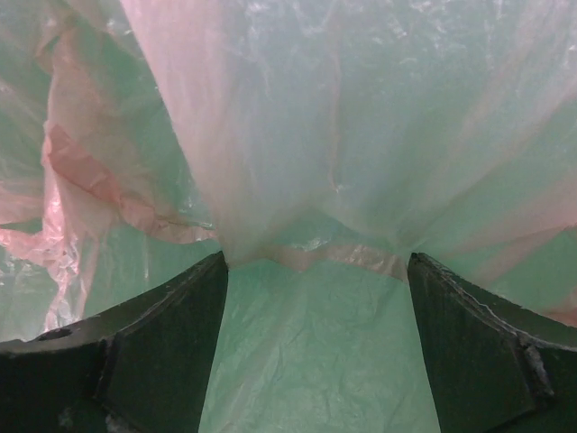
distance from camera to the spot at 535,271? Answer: about 5.5 in
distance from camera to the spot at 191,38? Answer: about 5.6 in
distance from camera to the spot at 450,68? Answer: about 5.2 in
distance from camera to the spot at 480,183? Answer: about 5.6 in
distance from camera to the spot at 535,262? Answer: about 5.6 in
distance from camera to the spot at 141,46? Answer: about 5.7 in
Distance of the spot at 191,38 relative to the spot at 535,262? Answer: about 6.0 in
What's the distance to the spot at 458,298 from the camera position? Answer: about 3.7 in
